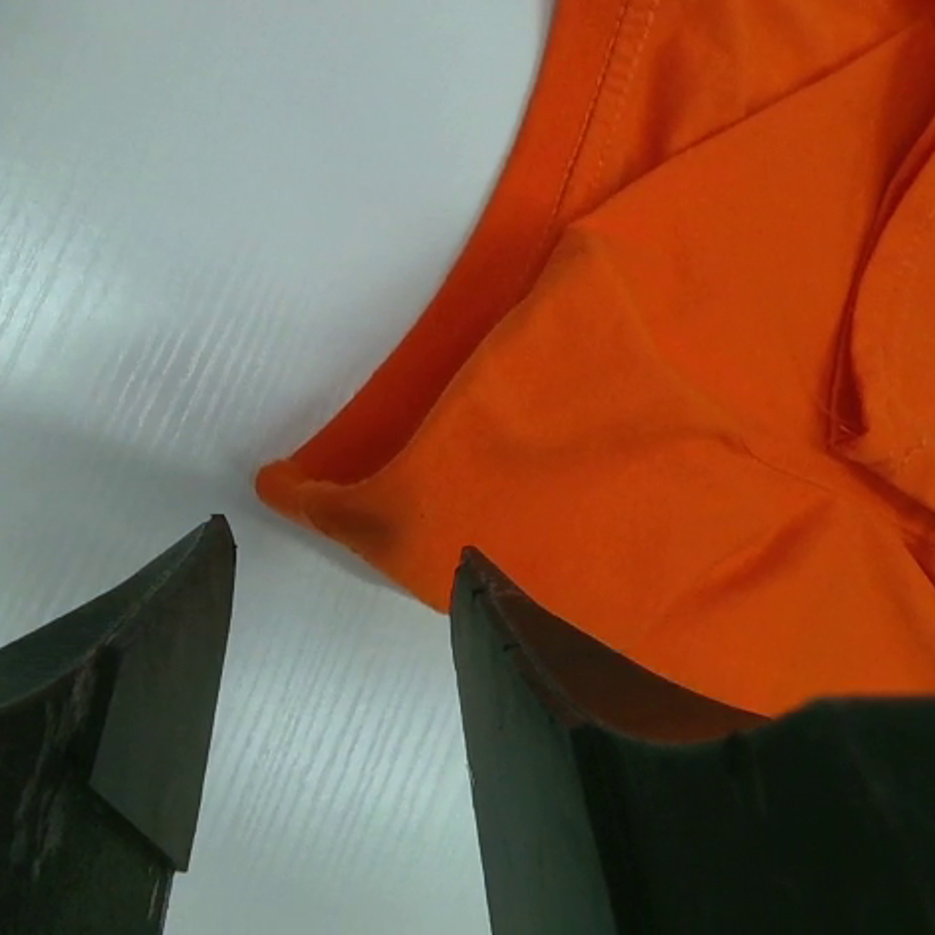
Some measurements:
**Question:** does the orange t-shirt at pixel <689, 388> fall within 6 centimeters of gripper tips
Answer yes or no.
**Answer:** no

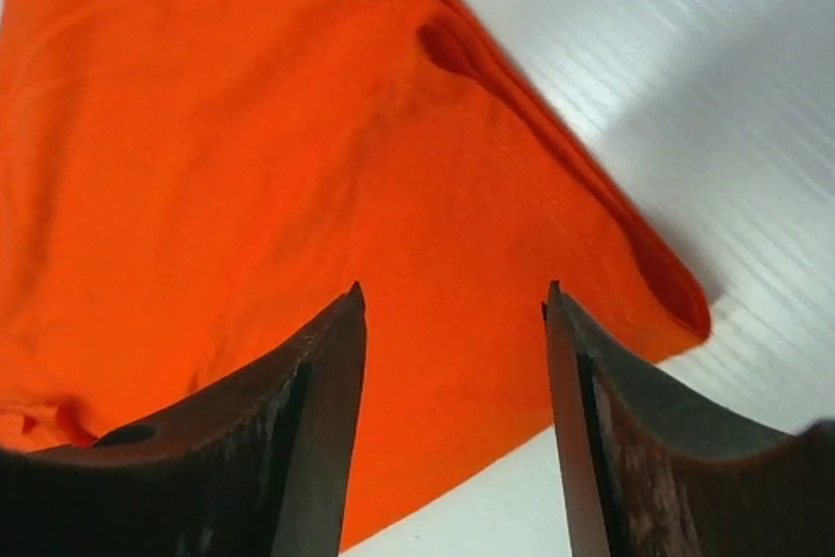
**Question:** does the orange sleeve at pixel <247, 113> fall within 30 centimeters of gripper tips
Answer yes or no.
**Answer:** yes

